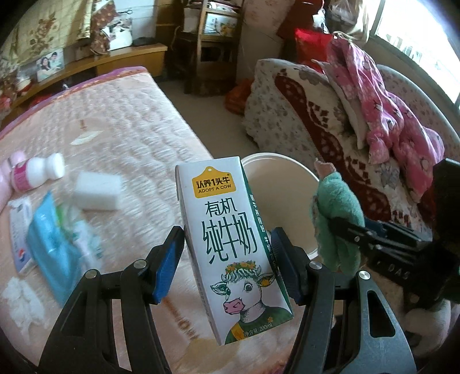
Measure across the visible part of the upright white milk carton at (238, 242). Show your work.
Real span ~ 4.5 cm
Edges: (191, 258), (266, 233)
Apparent span = sqrt((266 - 191)**2 + (258 - 233)**2) = 79 px
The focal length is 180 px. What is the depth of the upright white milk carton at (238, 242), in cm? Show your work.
Distance from the camera = focal length * real span / apparent span = 180 * 4.5 / 79 = 10.3 cm
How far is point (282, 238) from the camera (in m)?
0.099
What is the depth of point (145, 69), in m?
0.478
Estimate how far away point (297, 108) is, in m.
0.605
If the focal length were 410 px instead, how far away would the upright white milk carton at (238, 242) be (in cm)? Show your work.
Distance from the camera = focal length * real span / apparent span = 410 * 4.5 / 79 = 23.4 cm
